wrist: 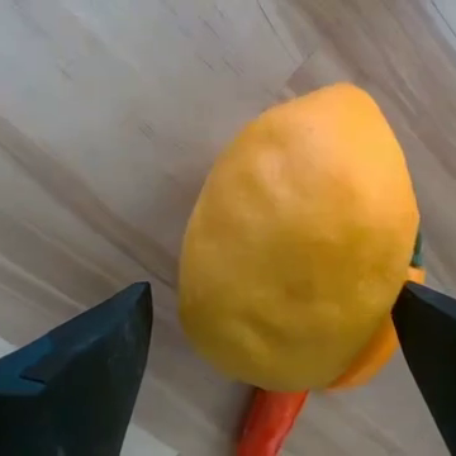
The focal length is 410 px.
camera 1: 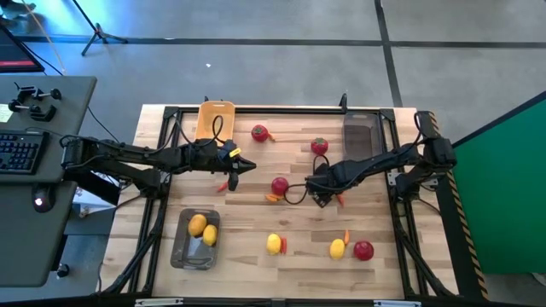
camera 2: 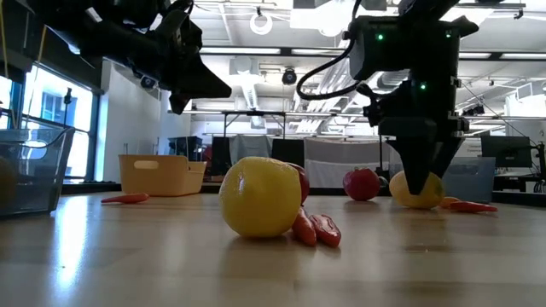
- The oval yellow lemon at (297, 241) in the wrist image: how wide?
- Close to 51 mm.
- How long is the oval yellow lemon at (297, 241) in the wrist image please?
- 73 mm or so.
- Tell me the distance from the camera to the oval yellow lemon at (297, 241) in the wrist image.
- Somewhere near 86 mm.
